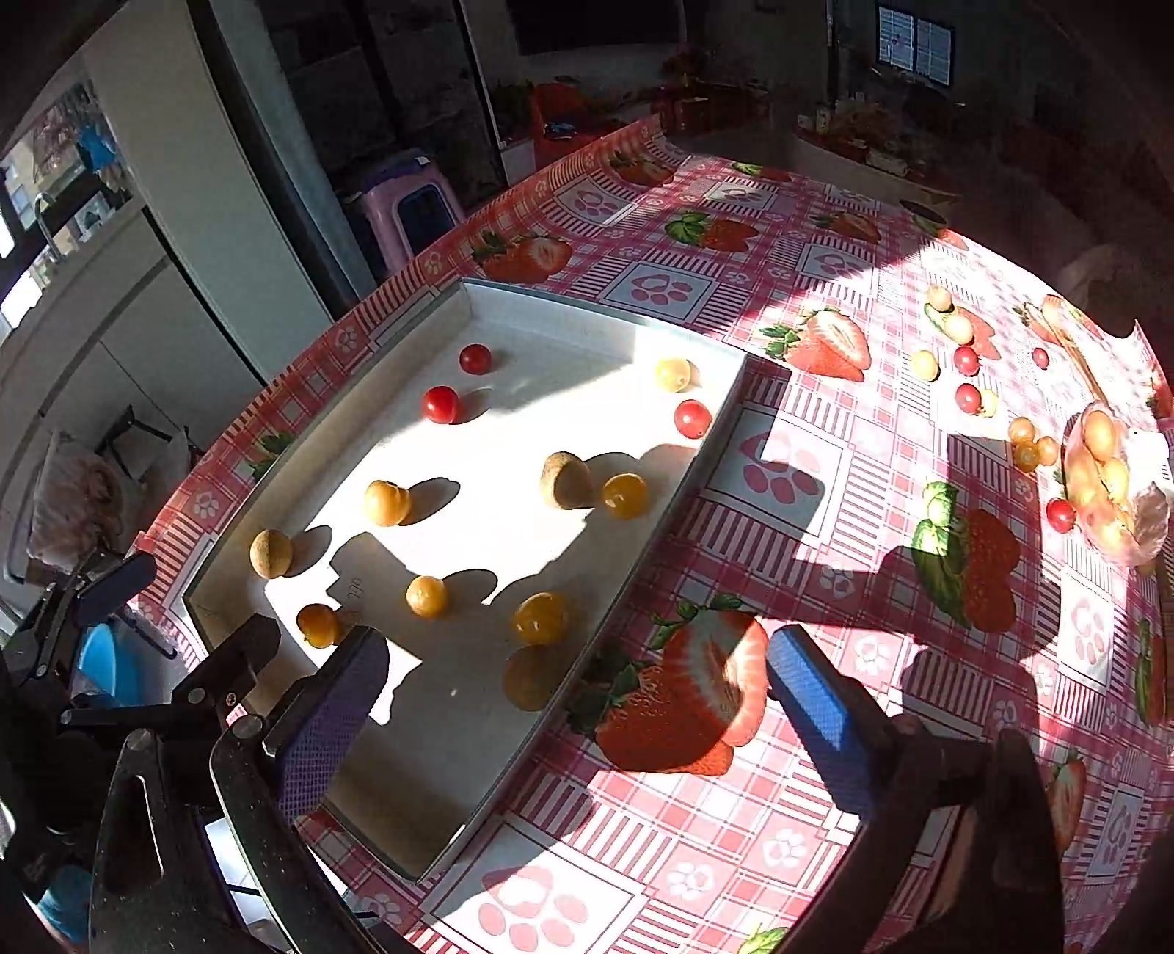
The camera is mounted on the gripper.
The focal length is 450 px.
Would you say the yellow-orange tomato near 625,494 is wider than 4 centimetres?
1. No 2. Yes
1
From the camera's point of view, which is nearer: the white tray or the yellow-orange tomato near 625,494?
1. the yellow-orange tomato 2. the white tray
1
